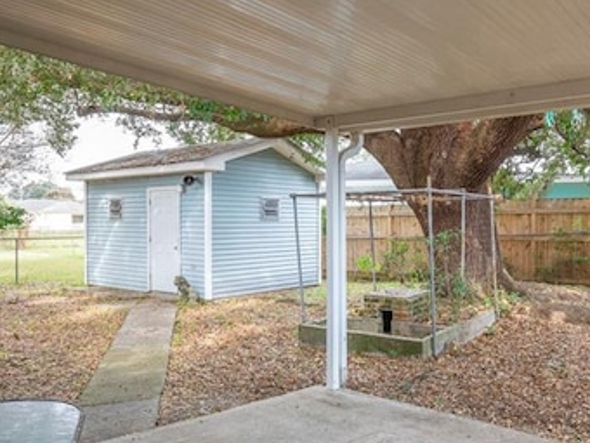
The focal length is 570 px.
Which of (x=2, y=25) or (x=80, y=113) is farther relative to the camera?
(x=80, y=113)

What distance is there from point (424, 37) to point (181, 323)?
596 cm

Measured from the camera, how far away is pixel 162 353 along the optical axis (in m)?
6.32

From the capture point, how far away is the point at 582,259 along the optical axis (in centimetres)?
888

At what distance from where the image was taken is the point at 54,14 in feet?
8.75

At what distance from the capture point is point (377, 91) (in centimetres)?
377

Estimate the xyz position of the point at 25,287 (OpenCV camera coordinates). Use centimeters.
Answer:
(-486, 120, 1152)

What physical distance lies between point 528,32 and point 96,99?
21.0 feet

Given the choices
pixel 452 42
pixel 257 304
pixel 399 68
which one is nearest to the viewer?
pixel 452 42

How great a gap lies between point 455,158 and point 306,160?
4.45 meters

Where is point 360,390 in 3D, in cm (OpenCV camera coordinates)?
(55, 138, 471)

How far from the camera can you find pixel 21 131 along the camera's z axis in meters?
11.7

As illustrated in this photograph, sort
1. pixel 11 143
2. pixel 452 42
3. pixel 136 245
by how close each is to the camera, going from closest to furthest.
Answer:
pixel 452 42 < pixel 136 245 < pixel 11 143

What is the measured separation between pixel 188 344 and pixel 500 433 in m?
4.01

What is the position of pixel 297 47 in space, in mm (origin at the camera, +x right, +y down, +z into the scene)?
(25, -889, 2944)

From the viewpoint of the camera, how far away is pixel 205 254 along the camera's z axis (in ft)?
30.9

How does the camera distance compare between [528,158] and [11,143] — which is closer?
[528,158]

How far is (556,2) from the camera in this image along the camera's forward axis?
2.22 metres

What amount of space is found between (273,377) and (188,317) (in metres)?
3.26

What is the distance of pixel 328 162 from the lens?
15.4 feet

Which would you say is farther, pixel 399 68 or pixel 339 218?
pixel 339 218

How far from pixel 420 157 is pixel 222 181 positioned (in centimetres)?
386

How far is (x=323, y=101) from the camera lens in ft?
13.6
